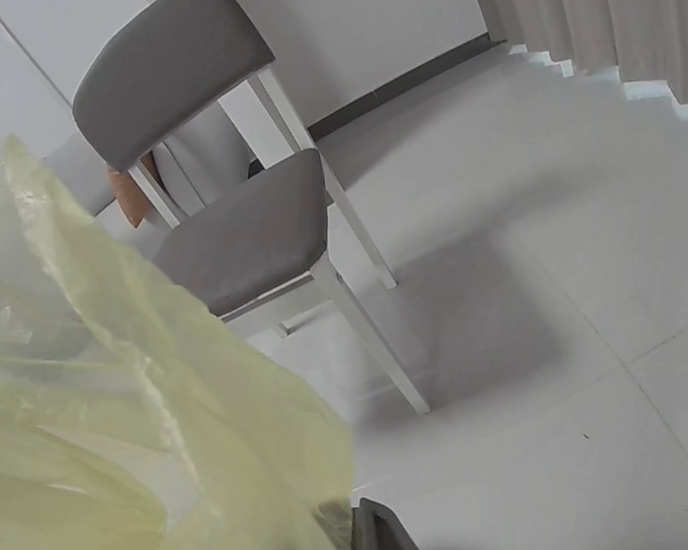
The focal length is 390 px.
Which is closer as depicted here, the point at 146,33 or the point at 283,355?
the point at 146,33

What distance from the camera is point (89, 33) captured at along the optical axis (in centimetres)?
154.1

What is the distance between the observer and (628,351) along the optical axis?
594 millimetres

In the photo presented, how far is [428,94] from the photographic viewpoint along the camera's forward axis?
1.826 meters

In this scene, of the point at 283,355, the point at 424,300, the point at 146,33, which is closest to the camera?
the point at 146,33

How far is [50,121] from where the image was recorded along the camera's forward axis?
1.720m

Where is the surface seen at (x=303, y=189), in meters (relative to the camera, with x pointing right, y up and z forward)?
(-0.062, 0.131, 0.594)

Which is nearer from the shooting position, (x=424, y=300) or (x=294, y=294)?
(x=294, y=294)

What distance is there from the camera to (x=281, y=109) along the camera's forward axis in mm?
709

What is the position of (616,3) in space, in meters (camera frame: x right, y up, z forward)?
(0.818, 0.834, 0.911)

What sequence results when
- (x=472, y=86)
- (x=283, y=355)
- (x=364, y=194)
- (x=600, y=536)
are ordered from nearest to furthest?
(x=600, y=536), (x=283, y=355), (x=364, y=194), (x=472, y=86)

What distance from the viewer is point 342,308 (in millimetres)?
536

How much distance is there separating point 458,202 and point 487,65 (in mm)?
1123

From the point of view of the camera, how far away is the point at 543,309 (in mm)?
743

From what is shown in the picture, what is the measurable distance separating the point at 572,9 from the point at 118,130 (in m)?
1.446

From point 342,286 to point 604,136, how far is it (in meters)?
1.003

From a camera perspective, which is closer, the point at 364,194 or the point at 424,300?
the point at 424,300

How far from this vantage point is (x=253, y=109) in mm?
1253

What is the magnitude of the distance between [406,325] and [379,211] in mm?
508

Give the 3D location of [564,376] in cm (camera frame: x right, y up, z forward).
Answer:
(39.2, -17.5, 62.8)

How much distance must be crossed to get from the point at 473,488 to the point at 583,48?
1473mm

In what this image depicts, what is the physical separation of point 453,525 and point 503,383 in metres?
0.270

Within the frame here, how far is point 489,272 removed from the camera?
0.881m
